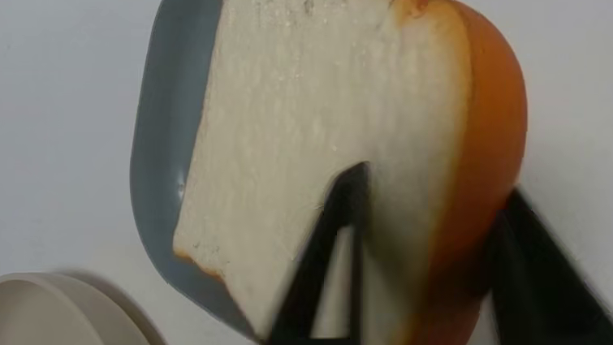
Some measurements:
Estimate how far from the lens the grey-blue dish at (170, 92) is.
Somewhere near 21.9 cm.
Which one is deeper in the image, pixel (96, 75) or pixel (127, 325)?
The more distant is pixel (96, 75).
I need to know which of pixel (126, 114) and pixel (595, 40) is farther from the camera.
Pixel (126, 114).
